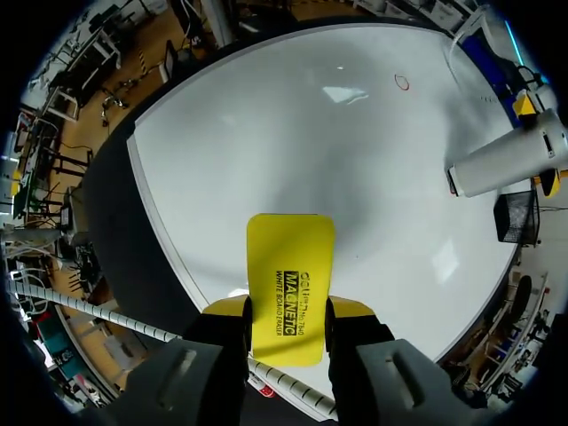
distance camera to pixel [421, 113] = 0.179 m.
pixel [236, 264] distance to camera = 0.176 m.
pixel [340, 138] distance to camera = 0.178 m.
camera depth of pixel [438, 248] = 0.176 m.
